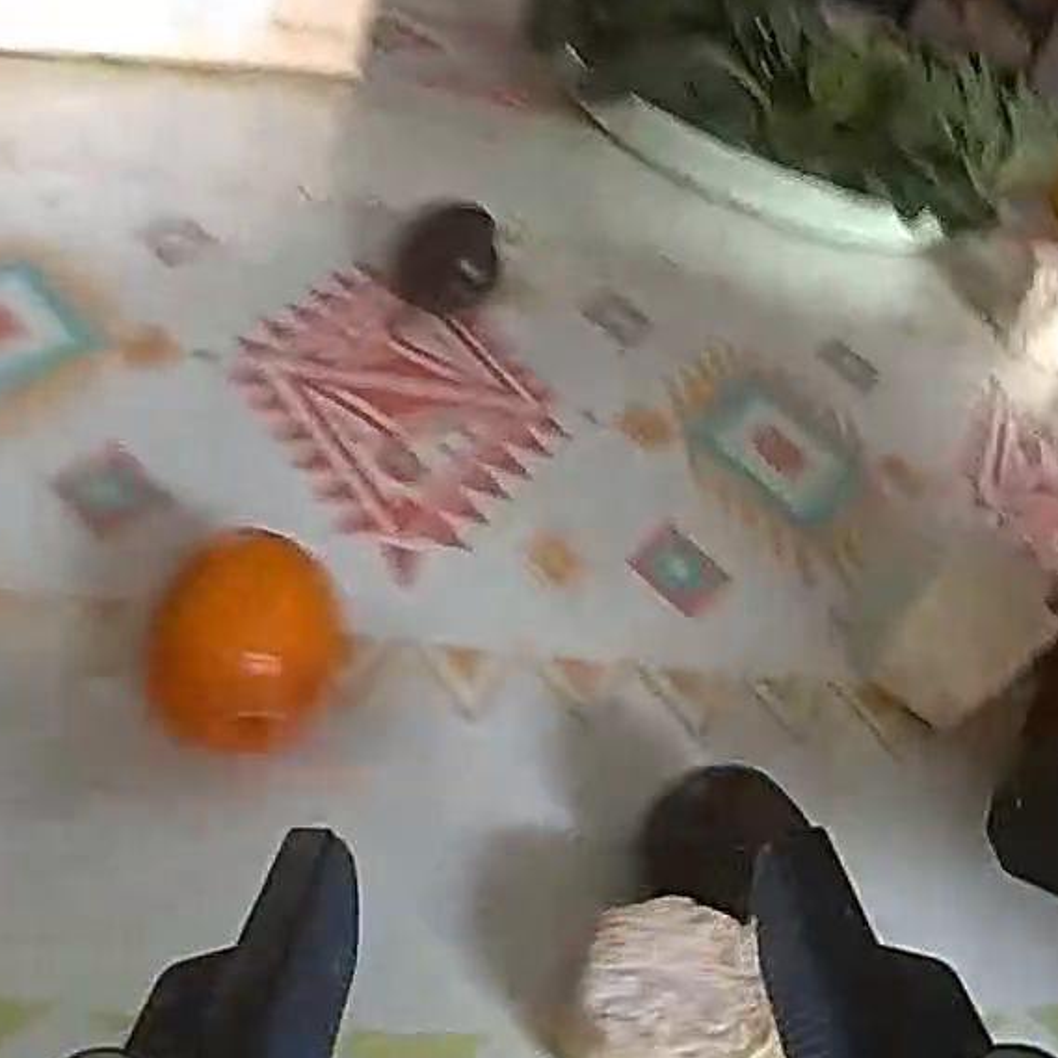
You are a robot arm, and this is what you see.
depth of the orange at column 240, row 655
In inches, please. 5.8 inches
Grasp planning: width of the orange at column 240, row 655, in inches? 1.0 inches
Depth to the dark purple round fruit at column 705, row 832, please. In inches, please. 6.3 inches
